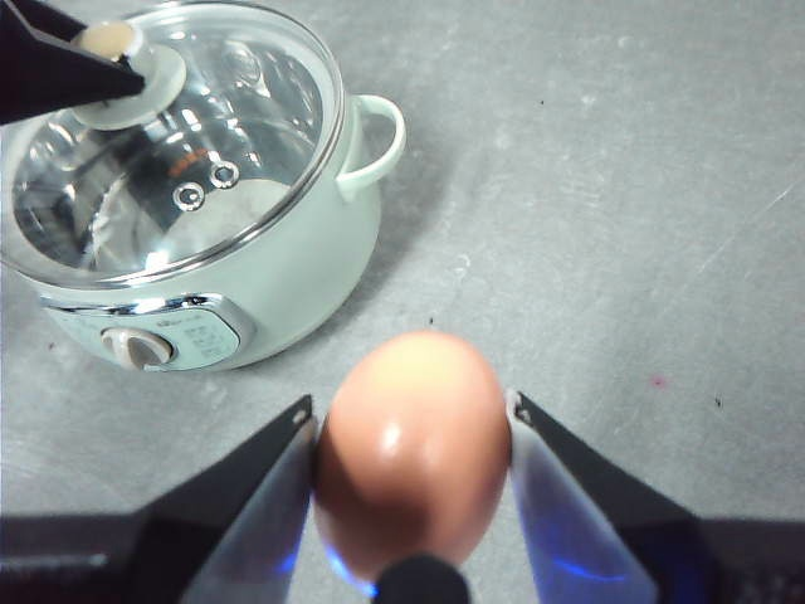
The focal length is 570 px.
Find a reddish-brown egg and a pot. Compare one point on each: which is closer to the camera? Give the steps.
Reddish-brown egg: pixel (413, 454), depth: about 10.5 cm
Pot: pixel (291, 277), depth: about 34.7 cm
Compare the depths: 10.5 < 34.7
Answer: reddish-brown egg
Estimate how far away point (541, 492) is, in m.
0.104
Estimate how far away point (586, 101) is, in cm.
51.1
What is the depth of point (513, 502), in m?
0.353
